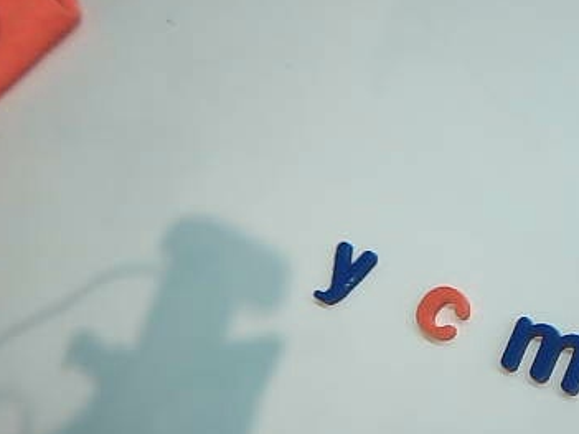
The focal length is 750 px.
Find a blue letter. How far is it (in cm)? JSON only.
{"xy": [528, 330], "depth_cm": 31.3}
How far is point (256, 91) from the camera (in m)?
0.44
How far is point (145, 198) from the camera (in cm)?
45.7
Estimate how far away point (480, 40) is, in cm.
37.4
